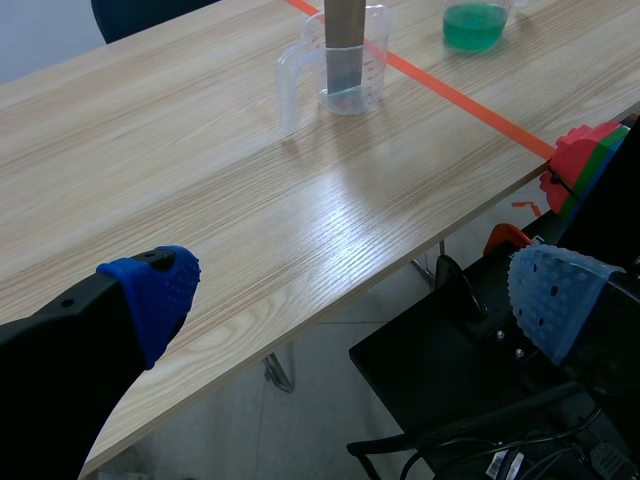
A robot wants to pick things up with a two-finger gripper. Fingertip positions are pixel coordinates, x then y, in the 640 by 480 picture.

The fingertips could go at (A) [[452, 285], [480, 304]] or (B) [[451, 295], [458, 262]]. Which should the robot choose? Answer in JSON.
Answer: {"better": "B", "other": "too_narrow"}

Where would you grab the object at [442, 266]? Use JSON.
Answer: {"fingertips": [[436, 280], [479, 287]]}

